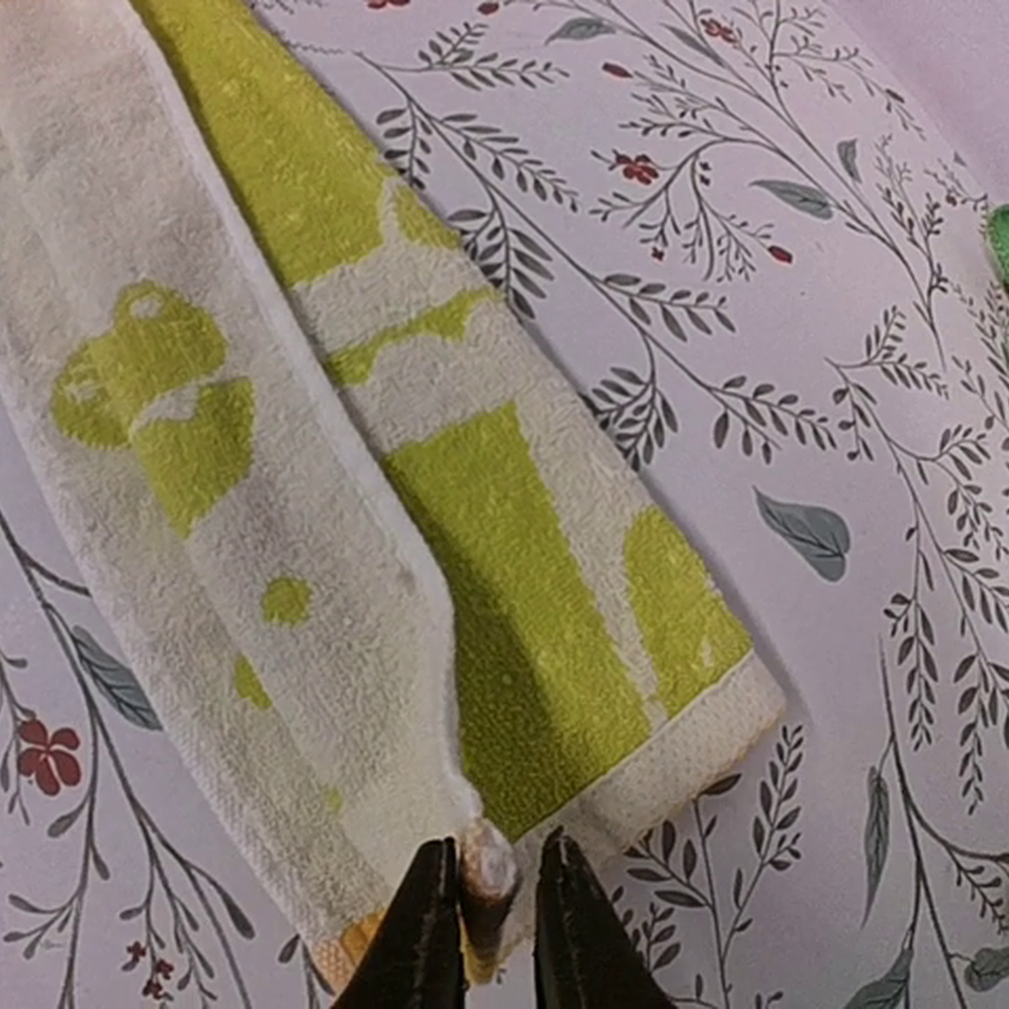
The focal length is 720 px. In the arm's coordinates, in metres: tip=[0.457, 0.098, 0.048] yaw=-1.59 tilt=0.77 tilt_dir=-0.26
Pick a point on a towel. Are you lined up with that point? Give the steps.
Towel: at (408, 614)
Going straight down, the gripper lands at: (498, 865)
Gap right in the image ≈ -0.009 m
Gap up in the image ≈ 0.042 m
Image right, in the arm's axes = (cos(yaw), sin(yaw)) = (cos(-1.59), sin(-1.59)) = (-0.019, -1.000)
Image up, in the arm's axes = (-sin(yaw), cos(yaw)) = (1.000, -0.019)
Move = gap right × image right + gap up × image up = -0.009 × (-0.019, -1.000) + 0.042 × (1.000, -0.019) = (0.042, 0.008) m
New position = tip + move = (0.457, 0.098) + (0.042, 0.008) = (0.499, 0.106) m
Distance to move = √(0.042² + 0.008²) = 0.043 m
Lined up (within 0.02 m)? 0.043 ≥ 0.02, so no
